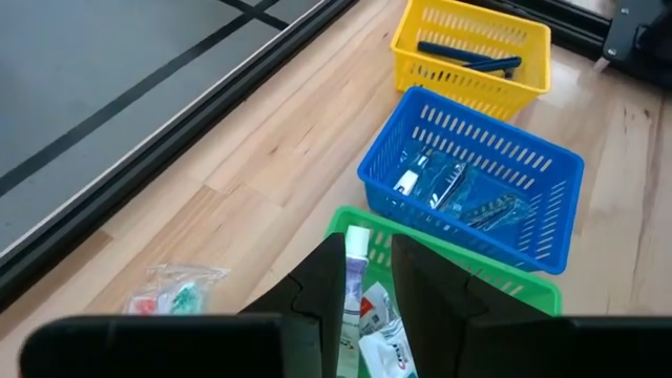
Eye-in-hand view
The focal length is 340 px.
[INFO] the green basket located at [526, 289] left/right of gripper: Right.
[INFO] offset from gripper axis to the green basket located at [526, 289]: Right 0.113 m / down 0.080 m.
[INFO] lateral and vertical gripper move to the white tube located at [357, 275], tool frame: Right 0.002 m / down 0.070 m.
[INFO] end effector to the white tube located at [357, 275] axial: 0.091 m.
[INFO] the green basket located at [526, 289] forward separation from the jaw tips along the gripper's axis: 0.091 m.
